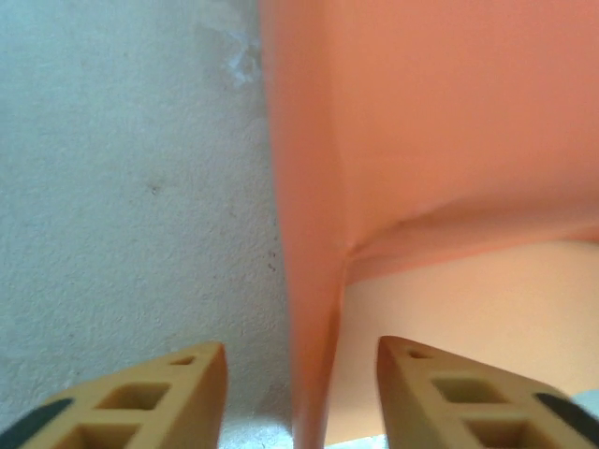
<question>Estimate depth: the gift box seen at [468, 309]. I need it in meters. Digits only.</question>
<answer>0.121</answer>
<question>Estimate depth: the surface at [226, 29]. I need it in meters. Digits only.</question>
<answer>0.118</answer>
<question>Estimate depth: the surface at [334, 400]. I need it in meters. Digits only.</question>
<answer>0.113</answer>
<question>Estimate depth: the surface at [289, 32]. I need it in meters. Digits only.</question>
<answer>0.114</answer>
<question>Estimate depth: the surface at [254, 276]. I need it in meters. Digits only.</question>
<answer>0.115</answer>
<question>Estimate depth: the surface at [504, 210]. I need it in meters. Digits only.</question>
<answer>0.122</answer>
